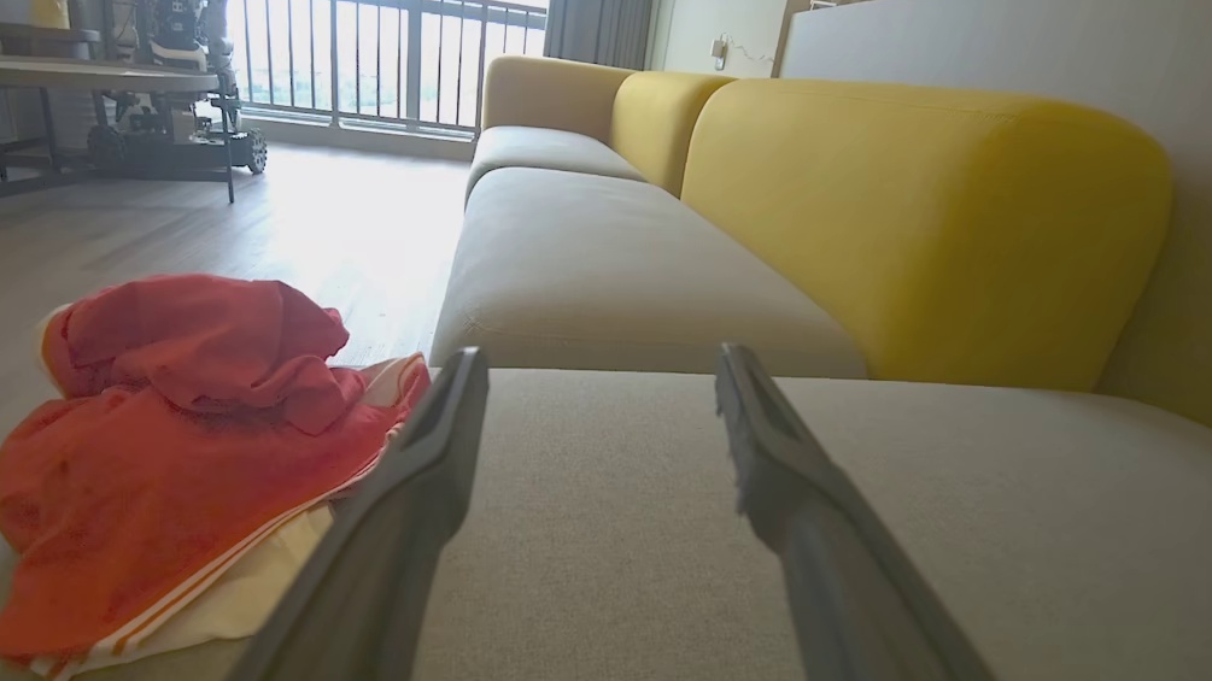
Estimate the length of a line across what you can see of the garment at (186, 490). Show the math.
Physical size ≈ 18.0 cm
Edge pixels: (125, 659), (263, 282)
Size in the image = √((263 - 125)² + (659 - 282)²) = 401 px
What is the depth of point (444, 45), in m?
3.48
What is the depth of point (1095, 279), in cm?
70.1
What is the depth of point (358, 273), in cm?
168.9
